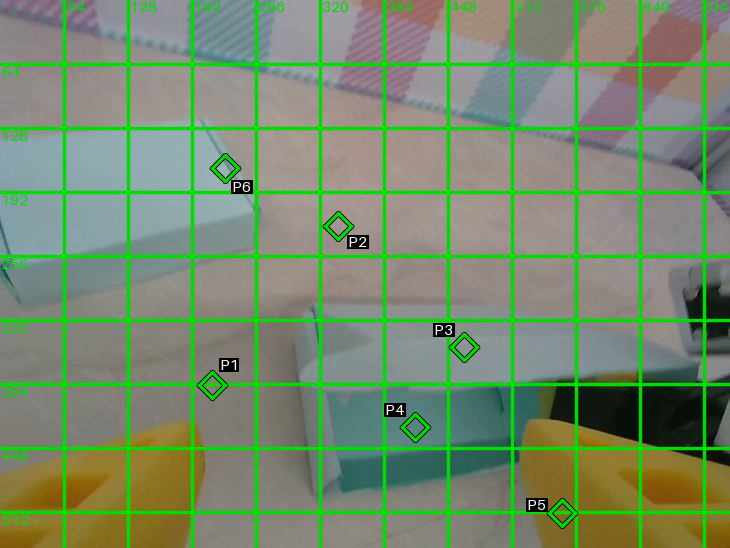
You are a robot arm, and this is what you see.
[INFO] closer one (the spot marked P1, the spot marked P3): the spot marked P3
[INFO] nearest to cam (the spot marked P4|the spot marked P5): the spot marked P5
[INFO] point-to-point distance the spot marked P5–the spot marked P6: 30.6 centimeters
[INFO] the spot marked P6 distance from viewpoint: 32.5 centimeters
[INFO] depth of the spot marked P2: 38.5 centimeters
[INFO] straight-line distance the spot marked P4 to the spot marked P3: 13.7 centimeters
